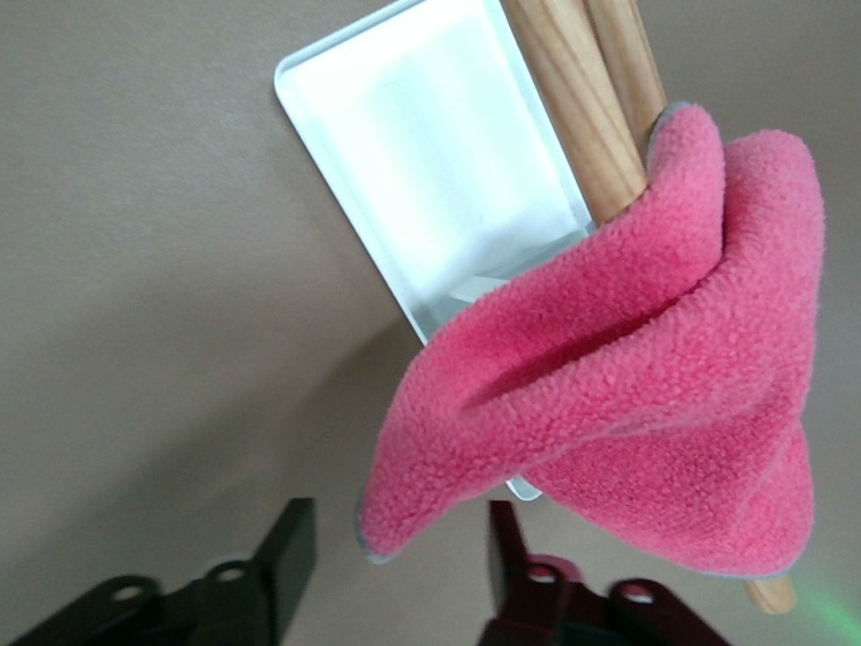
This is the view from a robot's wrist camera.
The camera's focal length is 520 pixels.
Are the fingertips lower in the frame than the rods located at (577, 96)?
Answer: yes
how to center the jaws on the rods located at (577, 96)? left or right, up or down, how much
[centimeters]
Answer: 4.0 cm right, 11.5 cm up
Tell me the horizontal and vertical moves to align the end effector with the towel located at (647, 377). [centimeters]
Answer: 5.6 cm right, 5.6 cm up
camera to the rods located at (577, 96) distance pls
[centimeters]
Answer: about 10.9 cm
